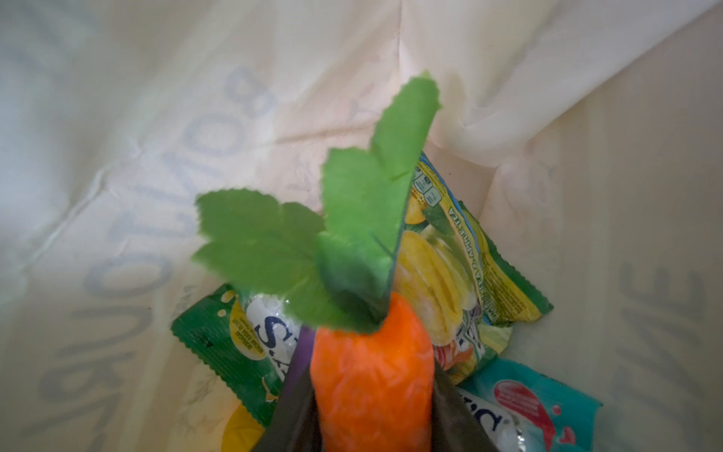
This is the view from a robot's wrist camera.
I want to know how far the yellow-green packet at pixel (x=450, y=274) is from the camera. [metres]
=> Close to 0.130 m.
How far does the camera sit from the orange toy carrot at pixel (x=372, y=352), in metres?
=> Looks like 0.064 m.
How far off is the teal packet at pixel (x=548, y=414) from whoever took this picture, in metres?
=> It's 0.104 m away.
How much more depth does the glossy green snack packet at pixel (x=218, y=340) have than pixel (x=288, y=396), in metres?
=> About 0.055 m.
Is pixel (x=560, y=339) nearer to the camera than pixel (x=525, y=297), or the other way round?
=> Closer: pixel (x=560, y=339)
